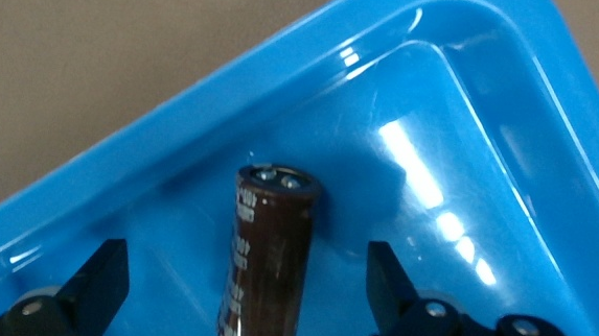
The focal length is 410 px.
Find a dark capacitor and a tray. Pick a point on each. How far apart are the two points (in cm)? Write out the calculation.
Dark capacitor: pixel (268, 262), depth ≈ 12.6 cm
Tray: pixel (249, 80), depth ≈ 11.6 cm
Gap in the image plane ≈ 5.6 cm
Depth gap = 12.6 − 11.6 = 1.0 cm
Total distance = √(gap in the image plane² + depth gap²) = √(5.6² + 1.0²) = 5.7 cm
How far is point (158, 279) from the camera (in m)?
0.16
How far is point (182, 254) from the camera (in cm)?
16.0
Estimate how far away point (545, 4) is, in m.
0.11
